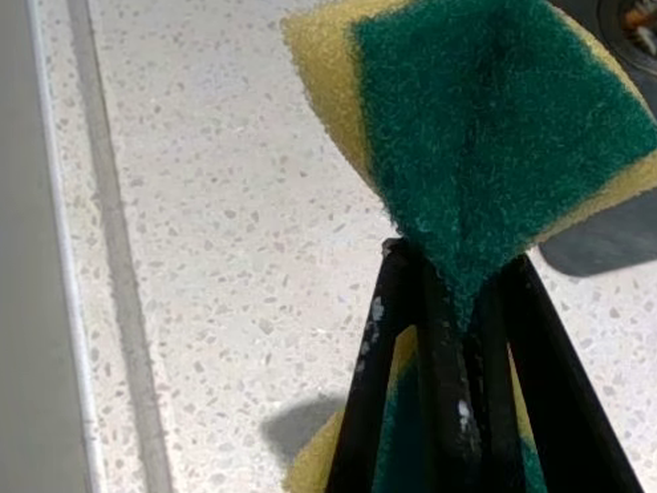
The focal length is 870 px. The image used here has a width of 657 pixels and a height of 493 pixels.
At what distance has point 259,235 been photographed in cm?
34.6

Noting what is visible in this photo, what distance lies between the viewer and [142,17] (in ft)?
1.318

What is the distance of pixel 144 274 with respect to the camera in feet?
1.115

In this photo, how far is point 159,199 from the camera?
356 millimetres

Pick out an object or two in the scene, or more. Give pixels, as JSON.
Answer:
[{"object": "green-and-yellow sponge", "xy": [483, 106]}]

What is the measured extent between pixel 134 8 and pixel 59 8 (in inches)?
2.12

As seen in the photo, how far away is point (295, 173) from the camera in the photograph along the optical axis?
14.13 inches

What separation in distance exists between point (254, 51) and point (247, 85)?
0.062 ft

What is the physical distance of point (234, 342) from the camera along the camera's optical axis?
0.325 metres

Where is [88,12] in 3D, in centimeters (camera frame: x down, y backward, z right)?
(-10.2, -39.2, -10.4)

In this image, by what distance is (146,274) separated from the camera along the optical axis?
13.39 inches

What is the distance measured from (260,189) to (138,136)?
0.193 ft

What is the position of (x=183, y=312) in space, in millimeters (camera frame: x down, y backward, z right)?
(26, -332, -54)

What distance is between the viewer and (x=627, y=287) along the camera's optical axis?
0.320 meters

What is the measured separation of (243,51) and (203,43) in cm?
1.9
